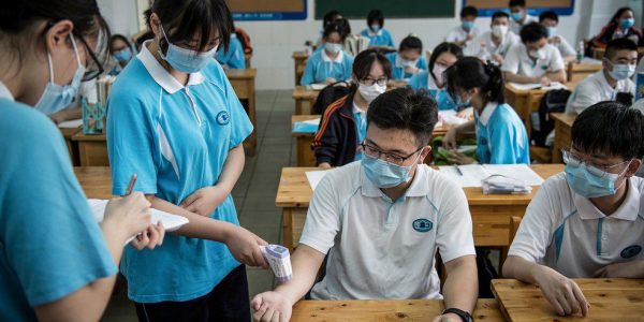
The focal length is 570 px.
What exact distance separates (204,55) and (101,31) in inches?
20.8

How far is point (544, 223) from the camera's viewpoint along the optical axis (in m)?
1.70

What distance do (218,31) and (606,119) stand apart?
107 cm

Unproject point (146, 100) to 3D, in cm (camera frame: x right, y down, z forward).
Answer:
(-44, -15, 142)

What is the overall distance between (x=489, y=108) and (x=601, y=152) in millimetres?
1299

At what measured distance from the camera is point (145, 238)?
101 cm

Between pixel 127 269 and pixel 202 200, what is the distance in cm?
30

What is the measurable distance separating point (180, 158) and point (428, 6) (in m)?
7.99

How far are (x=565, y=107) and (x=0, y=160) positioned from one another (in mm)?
4410

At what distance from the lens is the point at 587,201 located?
1677mm

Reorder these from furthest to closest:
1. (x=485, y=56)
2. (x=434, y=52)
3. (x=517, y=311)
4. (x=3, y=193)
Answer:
(x=485, y=56) → (x=434, y=52) → (x=517, y=311) → (x=3, y=193)

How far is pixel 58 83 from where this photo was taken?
0.86m

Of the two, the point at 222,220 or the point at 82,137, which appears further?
the point at 82,137

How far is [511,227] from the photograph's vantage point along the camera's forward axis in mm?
1853

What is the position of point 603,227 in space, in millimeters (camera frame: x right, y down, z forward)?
(827, 194, 1679)

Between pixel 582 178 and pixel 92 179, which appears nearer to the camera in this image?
pixel 582 178

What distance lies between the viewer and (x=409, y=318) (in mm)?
1393

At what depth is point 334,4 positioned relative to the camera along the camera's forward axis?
28.8 ft

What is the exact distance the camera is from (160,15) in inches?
55.4

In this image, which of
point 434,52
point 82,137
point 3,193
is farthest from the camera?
point 434,52

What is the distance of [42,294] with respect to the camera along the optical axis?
0.74 metres

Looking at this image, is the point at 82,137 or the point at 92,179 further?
the point at 82,137

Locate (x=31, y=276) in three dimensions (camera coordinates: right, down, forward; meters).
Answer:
(-0.38, 0.15, 0.74)
